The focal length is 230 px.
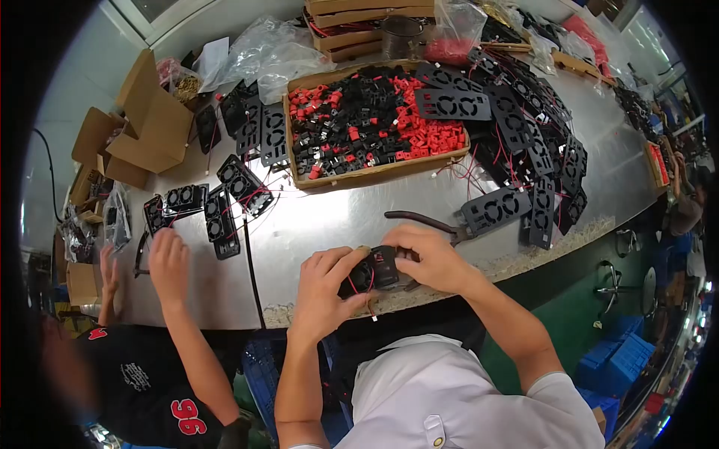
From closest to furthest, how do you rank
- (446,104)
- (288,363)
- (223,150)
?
(288,363)
(446,104)
(223,150)

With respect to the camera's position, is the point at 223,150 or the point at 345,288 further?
the point at 223,150

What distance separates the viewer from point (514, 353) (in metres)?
0.297

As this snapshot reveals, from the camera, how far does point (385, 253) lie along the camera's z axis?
1.059 feet

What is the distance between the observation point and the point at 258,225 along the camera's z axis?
1.242ft

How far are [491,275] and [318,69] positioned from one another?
51.7cm

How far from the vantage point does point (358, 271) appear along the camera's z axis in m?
0.316

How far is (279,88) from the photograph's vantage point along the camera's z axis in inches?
13.89

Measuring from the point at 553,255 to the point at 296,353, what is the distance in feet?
1.637

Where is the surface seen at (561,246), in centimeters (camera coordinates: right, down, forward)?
(40.0, 3.6, 35.6)

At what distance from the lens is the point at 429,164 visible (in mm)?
370

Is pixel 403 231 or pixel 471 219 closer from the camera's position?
pixel 403 231

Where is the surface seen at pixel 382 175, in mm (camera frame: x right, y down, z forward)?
(19, -86, 365)

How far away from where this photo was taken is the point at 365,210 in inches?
14.93

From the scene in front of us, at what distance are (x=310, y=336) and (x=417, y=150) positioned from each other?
328 millimetres

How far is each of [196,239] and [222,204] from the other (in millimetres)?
106

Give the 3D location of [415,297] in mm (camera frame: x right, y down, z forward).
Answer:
(71, 110, 352)

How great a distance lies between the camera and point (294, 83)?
0.396m

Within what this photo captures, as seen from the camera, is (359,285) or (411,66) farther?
(411,66)

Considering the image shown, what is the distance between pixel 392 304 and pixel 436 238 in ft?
0.445

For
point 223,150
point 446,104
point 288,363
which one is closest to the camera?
point 288,363

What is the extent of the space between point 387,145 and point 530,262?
0.341m

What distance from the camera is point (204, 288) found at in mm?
365
